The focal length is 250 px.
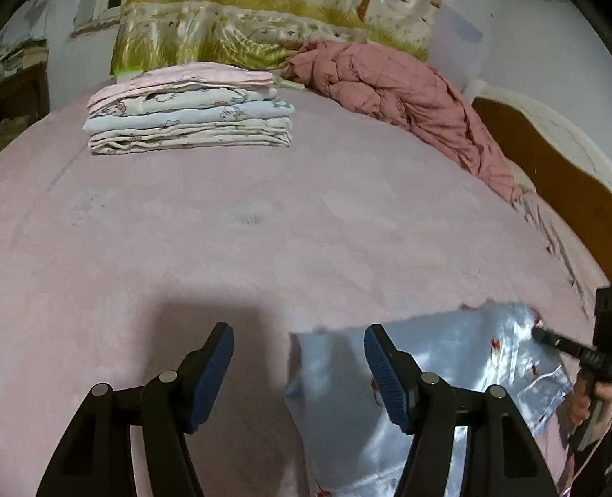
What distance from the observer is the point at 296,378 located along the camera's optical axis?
141mm

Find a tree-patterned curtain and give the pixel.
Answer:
[237, 31]

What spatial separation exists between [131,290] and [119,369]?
0.060 metres

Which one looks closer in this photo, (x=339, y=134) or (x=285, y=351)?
(x=285, y=351)

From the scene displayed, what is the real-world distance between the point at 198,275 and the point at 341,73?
33.47 inches

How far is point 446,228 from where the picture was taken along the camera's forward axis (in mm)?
347

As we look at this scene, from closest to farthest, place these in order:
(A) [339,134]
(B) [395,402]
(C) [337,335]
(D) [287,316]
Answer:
(B) [395,402]
(C) [337,335]
(D) [287,316]
(A) [339,134]

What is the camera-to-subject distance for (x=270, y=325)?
16.5 cm

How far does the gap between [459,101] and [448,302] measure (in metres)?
0.954

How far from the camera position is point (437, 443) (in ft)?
0.137

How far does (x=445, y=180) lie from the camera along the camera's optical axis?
525mm

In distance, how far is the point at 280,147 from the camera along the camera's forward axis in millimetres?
377

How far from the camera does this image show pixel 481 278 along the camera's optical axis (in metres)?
0.284

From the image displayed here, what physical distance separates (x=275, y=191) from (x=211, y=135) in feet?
0.505

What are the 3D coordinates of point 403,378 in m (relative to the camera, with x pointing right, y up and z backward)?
(0.034, -0.044, -0.072)

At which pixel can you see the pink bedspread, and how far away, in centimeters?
(257, 235), 22.3 centimeters

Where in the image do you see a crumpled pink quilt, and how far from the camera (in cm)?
[400, 96], 75.4 cm

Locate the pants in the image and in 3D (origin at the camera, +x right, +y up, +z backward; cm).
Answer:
[448, 353], at (10.0, -7.2, -14.4)

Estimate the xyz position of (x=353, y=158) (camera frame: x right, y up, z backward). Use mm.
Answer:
(86, 162, -426)

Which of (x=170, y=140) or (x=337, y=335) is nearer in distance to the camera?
(x=337, y=335)

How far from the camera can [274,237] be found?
0.744 feet
